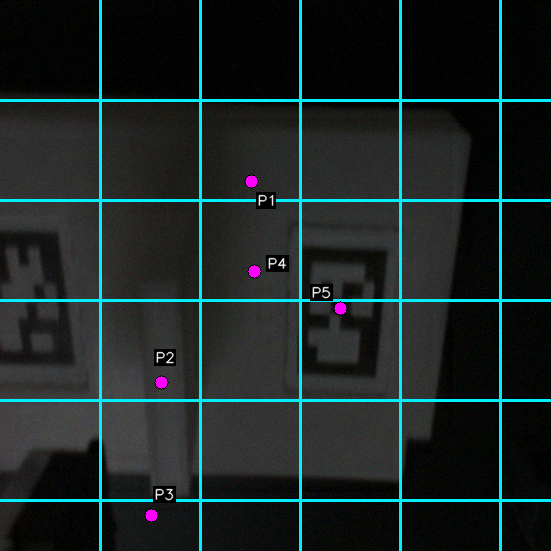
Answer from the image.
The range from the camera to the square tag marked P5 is 0.095m.
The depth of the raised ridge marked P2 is 0.077m.
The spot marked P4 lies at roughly 0.092m from the camera.
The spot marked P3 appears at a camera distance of 0.128m.
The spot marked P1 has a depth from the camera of 0.087m.
